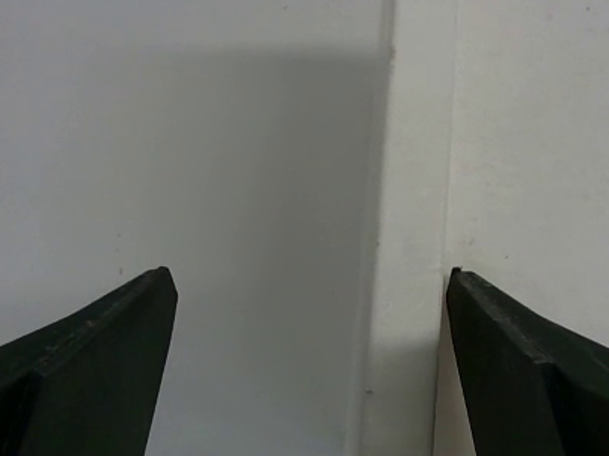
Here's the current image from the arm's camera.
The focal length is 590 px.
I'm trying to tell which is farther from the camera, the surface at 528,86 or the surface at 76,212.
the surface at 76,212
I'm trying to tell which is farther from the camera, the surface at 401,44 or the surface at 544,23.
the surface at 544,23
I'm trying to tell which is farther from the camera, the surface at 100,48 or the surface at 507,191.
the surface at 100,48
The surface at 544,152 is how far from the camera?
approximately 15.8 centimetres
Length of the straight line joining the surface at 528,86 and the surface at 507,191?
approximately 3.1 centimetres
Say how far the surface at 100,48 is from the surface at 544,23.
approximately 35.5 centimetres
